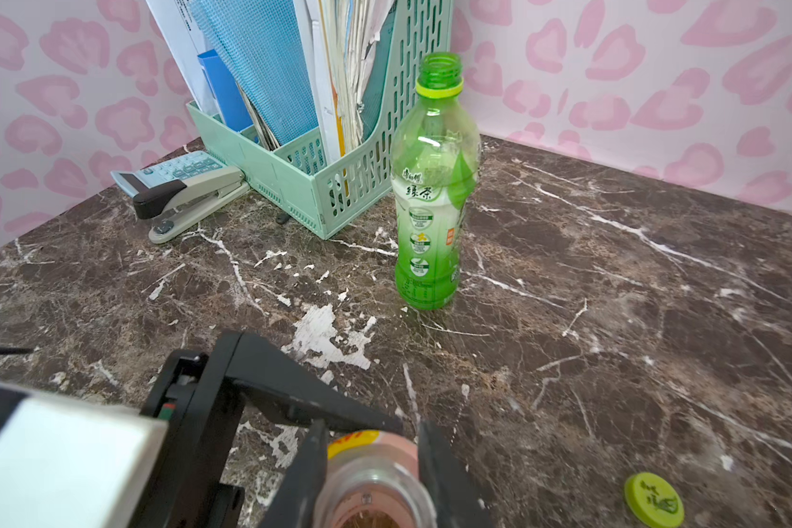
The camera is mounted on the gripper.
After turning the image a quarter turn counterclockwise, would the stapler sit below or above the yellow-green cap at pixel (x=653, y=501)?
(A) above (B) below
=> B
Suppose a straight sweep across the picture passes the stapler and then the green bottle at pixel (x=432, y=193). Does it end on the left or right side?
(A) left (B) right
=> B
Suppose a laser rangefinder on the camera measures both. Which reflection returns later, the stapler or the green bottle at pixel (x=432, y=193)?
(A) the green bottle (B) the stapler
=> B
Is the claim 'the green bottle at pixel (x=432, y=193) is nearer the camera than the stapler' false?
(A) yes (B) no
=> B
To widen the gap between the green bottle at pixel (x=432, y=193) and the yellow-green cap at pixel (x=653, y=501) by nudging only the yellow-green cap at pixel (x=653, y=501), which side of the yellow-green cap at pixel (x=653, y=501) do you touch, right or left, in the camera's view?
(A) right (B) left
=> B
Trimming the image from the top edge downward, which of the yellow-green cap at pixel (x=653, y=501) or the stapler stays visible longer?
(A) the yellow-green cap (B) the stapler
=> A
